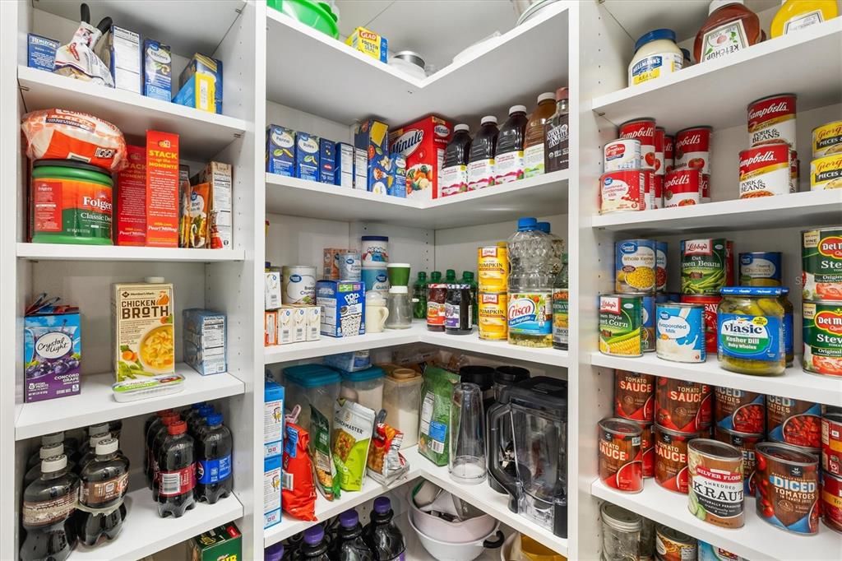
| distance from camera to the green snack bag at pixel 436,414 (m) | 1.120 |
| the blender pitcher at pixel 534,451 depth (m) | 0.955 |
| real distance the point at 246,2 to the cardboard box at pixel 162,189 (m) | 0.370 |
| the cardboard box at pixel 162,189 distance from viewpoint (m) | 0.796 |
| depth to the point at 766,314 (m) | 0.692 |
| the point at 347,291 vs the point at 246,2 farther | point at 347,291 |
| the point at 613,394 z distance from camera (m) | 0.922 |
